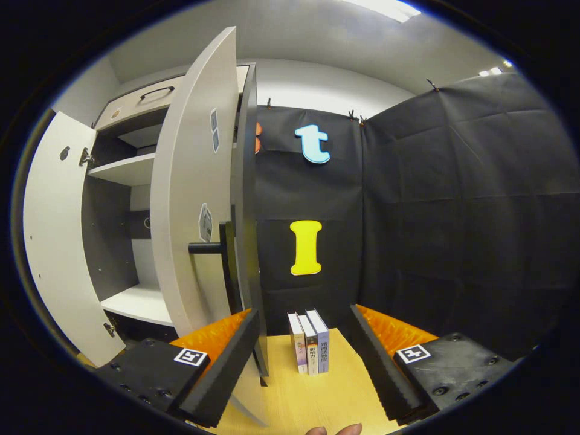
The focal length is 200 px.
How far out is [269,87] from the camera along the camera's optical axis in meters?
1.089

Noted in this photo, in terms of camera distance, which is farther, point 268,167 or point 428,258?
point 268,167

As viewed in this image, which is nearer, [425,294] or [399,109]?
[425,294]

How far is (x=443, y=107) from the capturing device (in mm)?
533

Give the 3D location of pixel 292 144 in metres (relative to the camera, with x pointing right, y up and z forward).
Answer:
(0.011, 0.465, 1.022)

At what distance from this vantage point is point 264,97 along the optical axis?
1039 mm

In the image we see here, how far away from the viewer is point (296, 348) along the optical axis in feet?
1.547

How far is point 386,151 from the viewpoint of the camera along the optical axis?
918 mm

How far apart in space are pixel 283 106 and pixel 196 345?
4.274 ft

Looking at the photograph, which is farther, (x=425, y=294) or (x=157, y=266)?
(x=425, y=294)

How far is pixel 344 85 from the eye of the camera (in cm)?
128.1

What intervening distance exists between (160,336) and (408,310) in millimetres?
1103

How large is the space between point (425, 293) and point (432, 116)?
93.5 cm

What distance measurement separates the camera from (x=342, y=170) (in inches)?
42.22

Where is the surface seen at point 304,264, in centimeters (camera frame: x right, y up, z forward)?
(7.7, -28.6, 100.1)

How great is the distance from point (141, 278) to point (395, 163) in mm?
1326

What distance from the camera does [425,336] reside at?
2.68 inches

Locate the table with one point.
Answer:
[323,399]
